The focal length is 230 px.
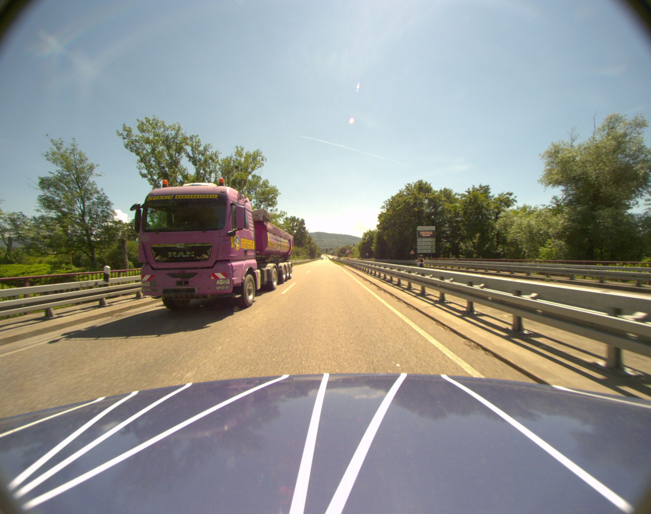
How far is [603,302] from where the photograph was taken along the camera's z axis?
8195mm

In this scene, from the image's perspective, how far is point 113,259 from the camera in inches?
2330

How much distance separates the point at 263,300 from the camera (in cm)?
889

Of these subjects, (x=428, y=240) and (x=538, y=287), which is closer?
(x=538, y=287)

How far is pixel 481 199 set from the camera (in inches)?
1228

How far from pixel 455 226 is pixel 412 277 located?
33236mm

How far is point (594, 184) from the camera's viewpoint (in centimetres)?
2275

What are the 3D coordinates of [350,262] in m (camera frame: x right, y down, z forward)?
(3.09, 0.38, 29.15)

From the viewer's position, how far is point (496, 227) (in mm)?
32471

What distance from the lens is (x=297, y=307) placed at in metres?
7.51

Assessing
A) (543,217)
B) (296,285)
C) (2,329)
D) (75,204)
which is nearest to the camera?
(2,329)

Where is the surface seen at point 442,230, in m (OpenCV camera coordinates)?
(20.01, -5.13, 39.69)

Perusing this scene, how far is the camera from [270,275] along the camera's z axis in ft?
33.6

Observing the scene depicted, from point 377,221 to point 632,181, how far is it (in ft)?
152

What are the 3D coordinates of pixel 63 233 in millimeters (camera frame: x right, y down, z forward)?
(-40550, -4098, 35217)

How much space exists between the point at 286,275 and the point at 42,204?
52.4 metres

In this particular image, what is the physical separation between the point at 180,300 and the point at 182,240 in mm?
1527

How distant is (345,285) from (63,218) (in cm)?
5211

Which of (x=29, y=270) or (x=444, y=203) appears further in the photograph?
(x=29, y=270)

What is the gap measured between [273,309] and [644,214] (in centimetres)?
3235

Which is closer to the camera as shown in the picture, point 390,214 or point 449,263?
point 449,263

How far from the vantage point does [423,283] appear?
733 centimetres

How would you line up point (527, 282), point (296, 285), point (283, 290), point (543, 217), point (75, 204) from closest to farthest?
point (283, 290) → point (296, 285) → point (527, 282) → point (543, 217) → point (75, 204)
